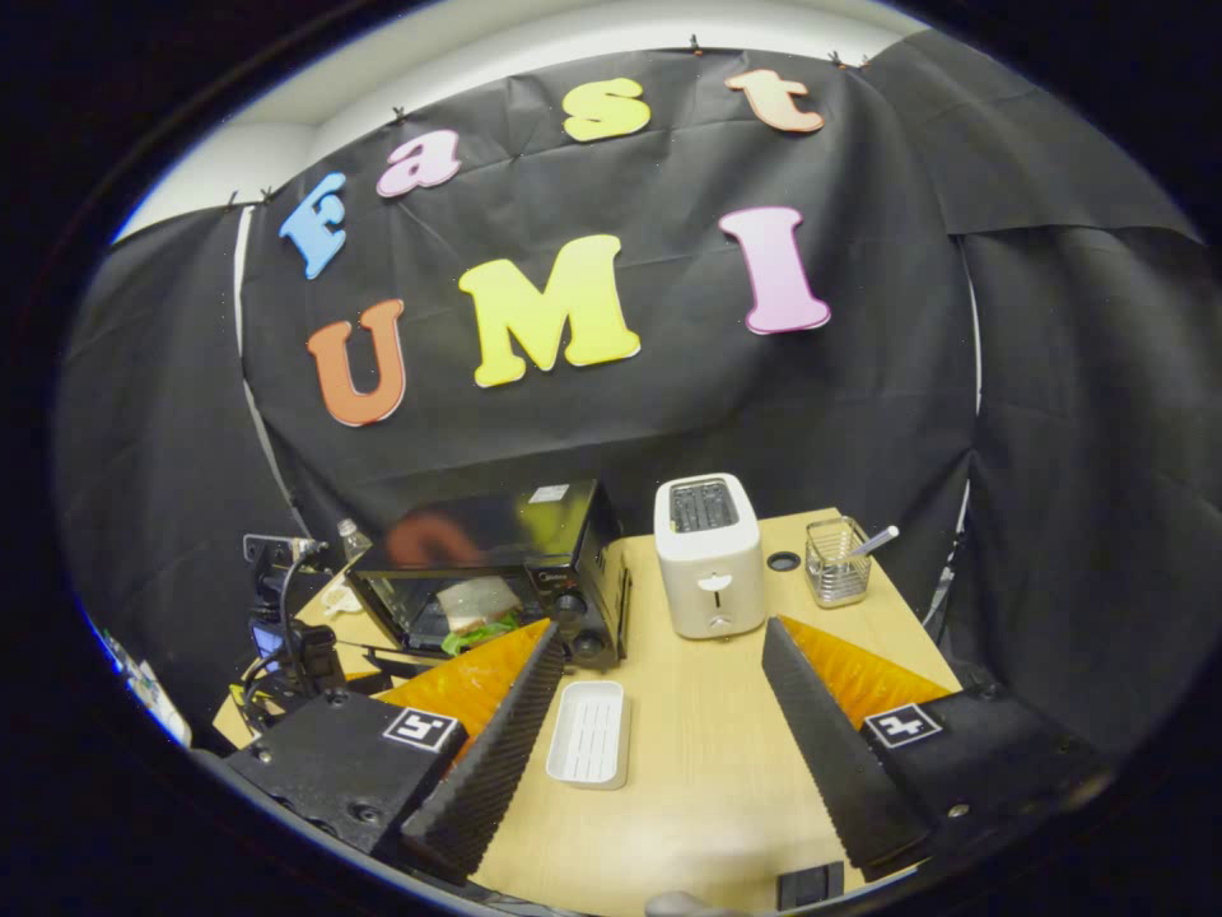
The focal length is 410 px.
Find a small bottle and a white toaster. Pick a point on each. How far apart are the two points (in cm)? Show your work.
Small bottle: pixel (355, 543), depth ≈ 52.5 cm
White toaster: pixel (707, 526), depth ≈ 45.3 cm
Offset in the image plane ≈ 54.1 cm
Depth offset = 52.5 - 45.3 = 7.2 cm
Straight-line distance = sqrt(offset in the image plane^2 + depth offset^2) = sqrt(54.1^2 + 7.2^2) = 54.6 cm
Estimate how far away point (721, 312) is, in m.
0.702
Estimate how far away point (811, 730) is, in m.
0.081
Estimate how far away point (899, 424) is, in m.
0.744
